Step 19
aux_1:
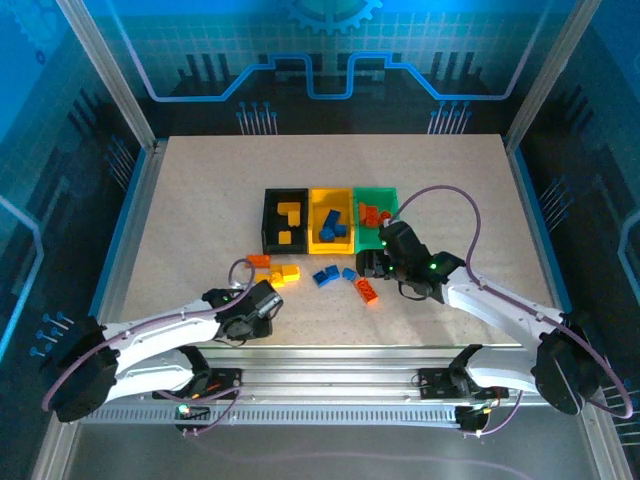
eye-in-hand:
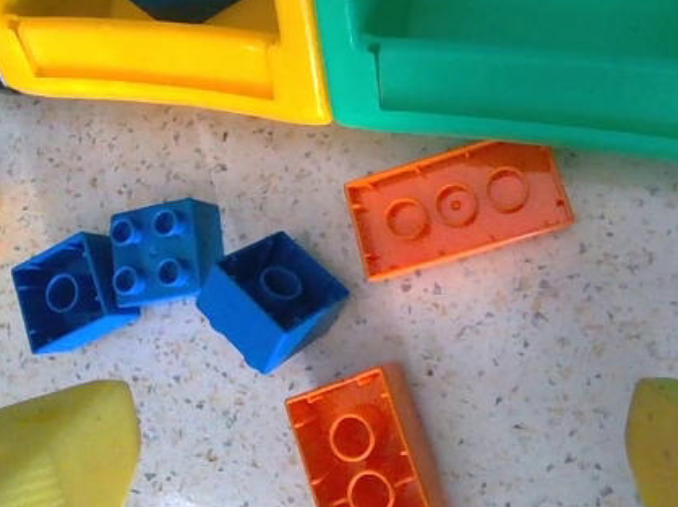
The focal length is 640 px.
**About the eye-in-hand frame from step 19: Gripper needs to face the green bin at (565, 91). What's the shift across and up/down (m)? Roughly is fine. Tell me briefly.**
That's 0.05 metres to the right and 0.02 metres up.

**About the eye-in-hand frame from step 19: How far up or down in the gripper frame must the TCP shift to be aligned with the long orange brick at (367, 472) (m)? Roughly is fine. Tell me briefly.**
Nudge it 0.08 metres down.

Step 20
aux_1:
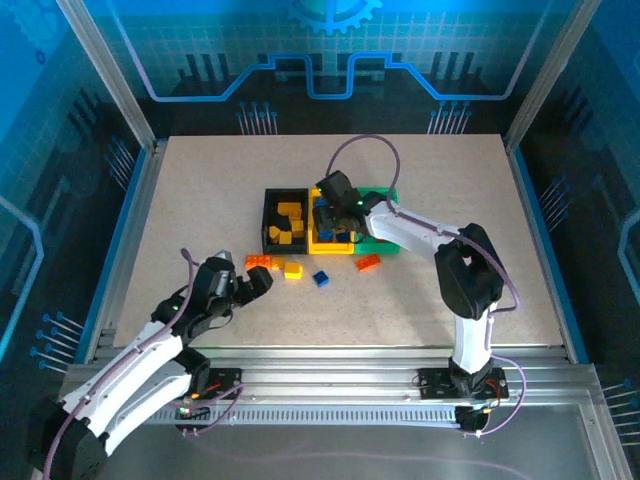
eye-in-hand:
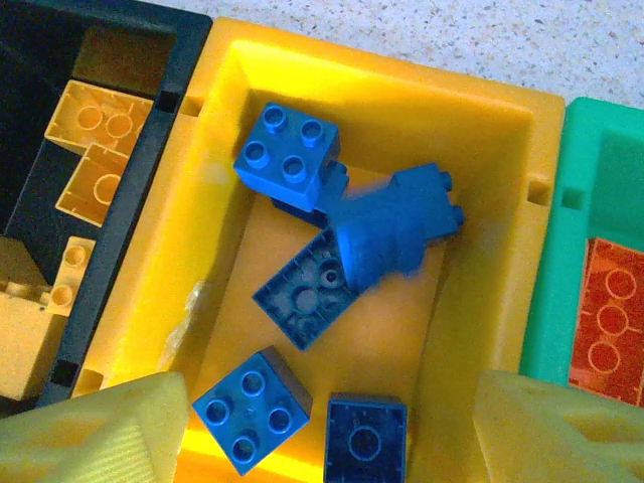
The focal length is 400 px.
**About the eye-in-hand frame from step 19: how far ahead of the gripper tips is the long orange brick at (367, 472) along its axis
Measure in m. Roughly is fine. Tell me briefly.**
Approx. 0.05 metres.

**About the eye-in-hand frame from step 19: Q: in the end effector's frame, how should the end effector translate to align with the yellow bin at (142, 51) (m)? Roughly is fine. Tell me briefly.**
Roughly 0.07 metres to the left and 0.02 metres up.

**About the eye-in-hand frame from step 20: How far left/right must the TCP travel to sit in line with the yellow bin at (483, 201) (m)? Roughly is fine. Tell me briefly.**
0.06 metres to the right, roughly.

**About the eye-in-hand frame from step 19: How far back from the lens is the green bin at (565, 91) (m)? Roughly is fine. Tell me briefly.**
0.16 metres from the camera.

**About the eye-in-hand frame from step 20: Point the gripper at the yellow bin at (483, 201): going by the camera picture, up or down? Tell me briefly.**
Go up.

